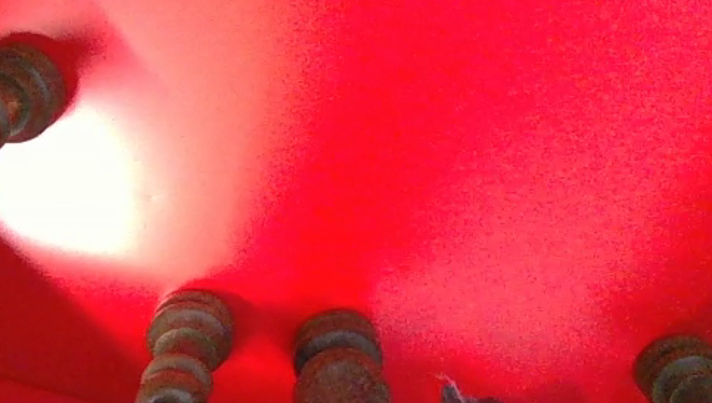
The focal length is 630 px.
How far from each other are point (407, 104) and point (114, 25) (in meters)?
0.049

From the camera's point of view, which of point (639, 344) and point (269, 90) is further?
point (639, 344)

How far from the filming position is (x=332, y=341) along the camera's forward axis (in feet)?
0.374

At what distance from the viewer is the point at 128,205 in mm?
110

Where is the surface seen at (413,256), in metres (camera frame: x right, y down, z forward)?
(0.010, 0.010, 0.117)

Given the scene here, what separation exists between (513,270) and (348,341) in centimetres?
3.3

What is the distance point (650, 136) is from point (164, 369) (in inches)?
3.53

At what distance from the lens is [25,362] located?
120 millimetres

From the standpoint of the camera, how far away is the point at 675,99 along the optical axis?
0.110 m

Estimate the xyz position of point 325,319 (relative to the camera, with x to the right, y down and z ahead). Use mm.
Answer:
(-6, 22, 117)

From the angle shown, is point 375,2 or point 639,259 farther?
point 639,259

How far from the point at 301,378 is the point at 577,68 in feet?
0.219

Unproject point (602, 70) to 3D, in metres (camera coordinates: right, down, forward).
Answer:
(0.040, -0.021, 0.107)

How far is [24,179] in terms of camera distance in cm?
10.6

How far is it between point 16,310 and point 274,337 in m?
0.050

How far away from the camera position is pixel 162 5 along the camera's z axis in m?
0.097

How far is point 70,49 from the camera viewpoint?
0.098 m

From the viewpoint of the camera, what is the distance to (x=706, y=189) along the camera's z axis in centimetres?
11.6

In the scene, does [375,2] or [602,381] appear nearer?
[375,2]

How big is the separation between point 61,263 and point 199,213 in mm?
28

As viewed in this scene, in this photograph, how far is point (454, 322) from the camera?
0.123m
